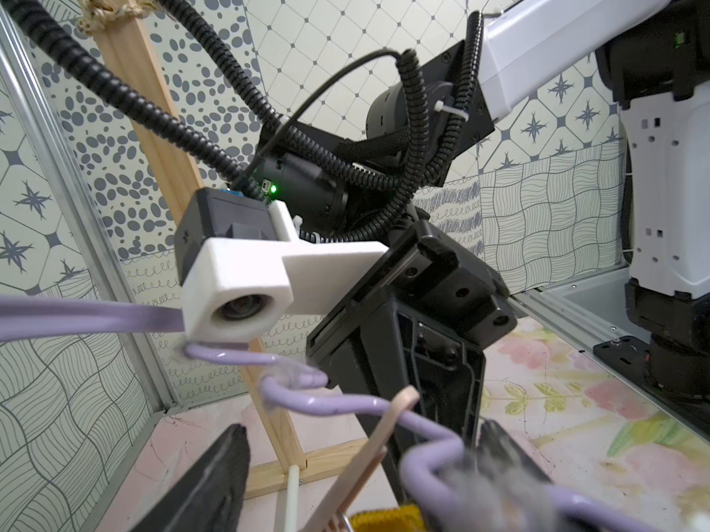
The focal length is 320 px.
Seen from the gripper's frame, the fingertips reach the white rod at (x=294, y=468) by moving 0.082 m left, 0.298 m down and 0.177 m forward.
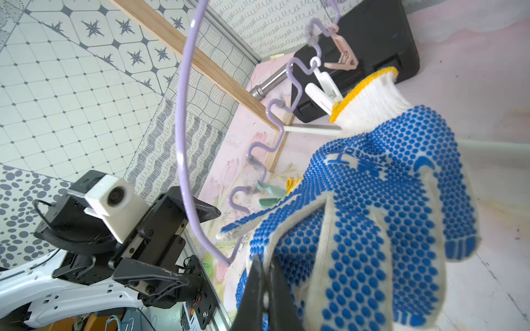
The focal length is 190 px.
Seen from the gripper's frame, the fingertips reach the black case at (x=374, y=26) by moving 0.197 m right, 0.142 m up and 0.337 m forward.
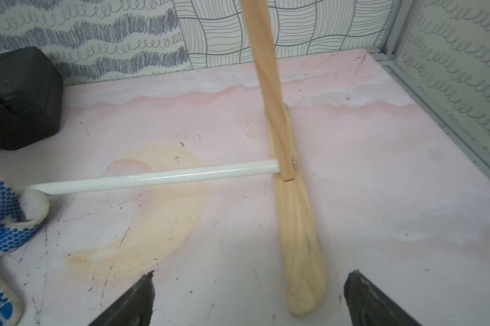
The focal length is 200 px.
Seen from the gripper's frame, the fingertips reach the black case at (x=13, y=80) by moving 0.306 m left, 0.074 m up and 0.214 m forward.
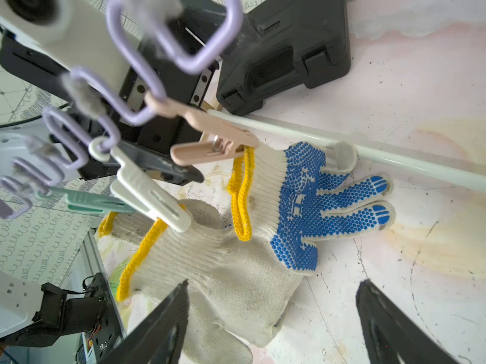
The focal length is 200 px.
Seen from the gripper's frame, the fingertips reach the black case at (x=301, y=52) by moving 0.039 m right, 0.107 m up and 0.265 m forward.
